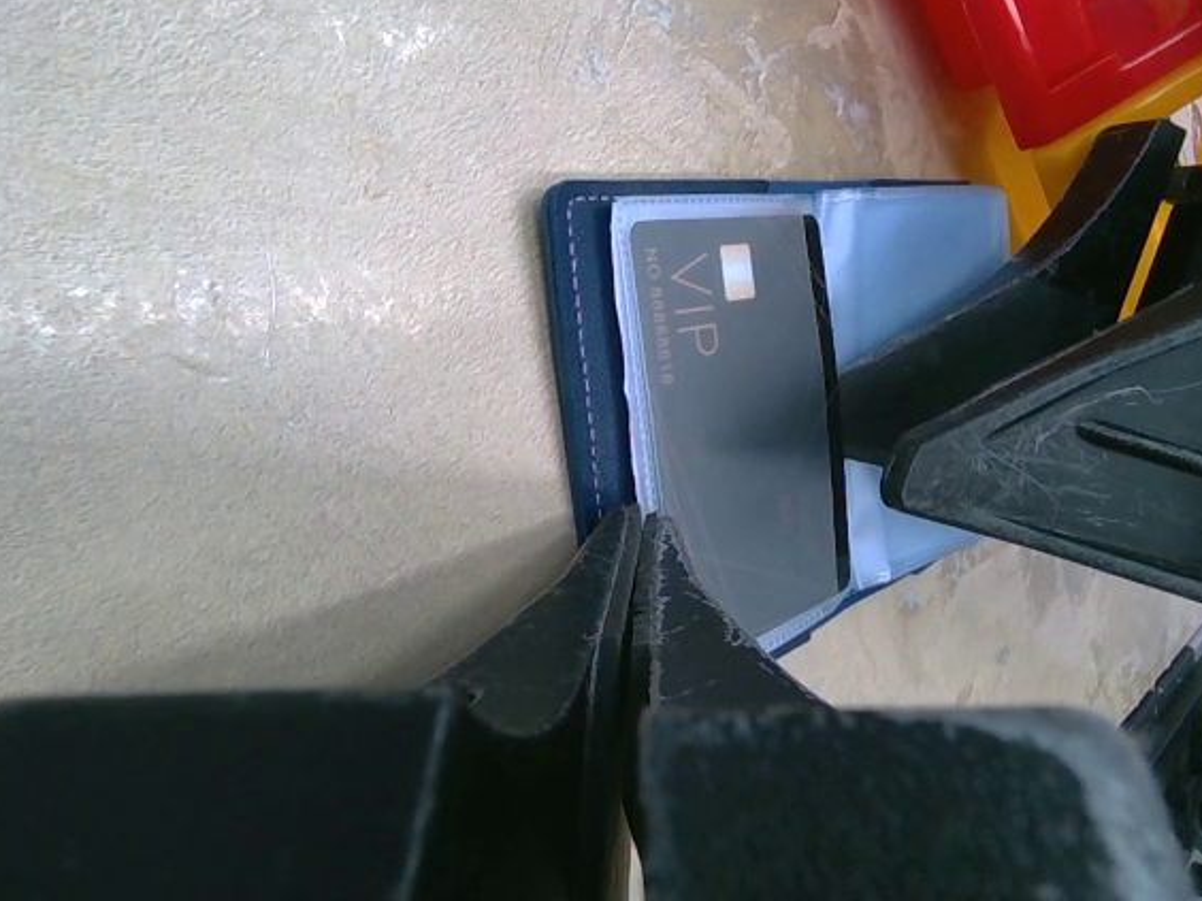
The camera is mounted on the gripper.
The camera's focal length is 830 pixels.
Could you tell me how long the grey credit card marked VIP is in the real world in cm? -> Roughly 8.4 cm
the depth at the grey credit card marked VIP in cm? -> Roughly 16.4 cm
